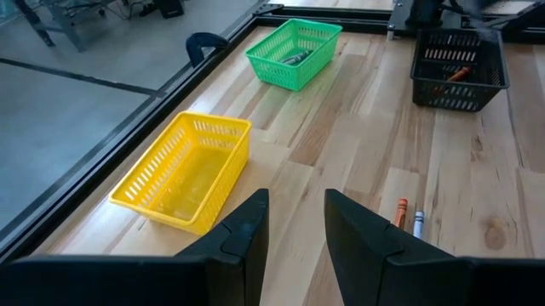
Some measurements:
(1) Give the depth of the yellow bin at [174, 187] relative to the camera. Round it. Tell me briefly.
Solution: Measured from the camera, the yellow bin at [174, 187] is 36 cm away.
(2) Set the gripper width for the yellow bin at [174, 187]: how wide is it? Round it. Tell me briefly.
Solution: A grasp on the yellow bin at [174, 187] requires a jaw opening of about 11 cm.
